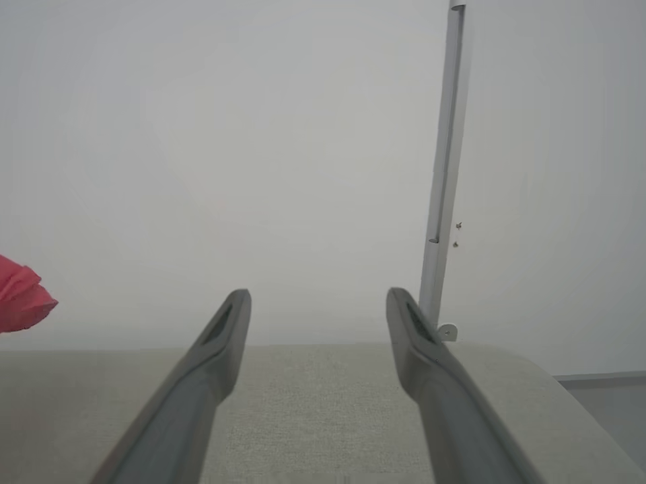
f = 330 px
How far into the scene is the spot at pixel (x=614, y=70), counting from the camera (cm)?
60.2 cm.
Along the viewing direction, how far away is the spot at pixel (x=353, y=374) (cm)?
42.9 cm.
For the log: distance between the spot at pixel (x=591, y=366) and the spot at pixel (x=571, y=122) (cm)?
58.8 cm.
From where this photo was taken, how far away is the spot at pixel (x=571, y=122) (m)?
0.623 m.
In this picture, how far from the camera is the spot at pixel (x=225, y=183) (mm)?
545 mm.
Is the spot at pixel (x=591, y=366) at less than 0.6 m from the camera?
No.
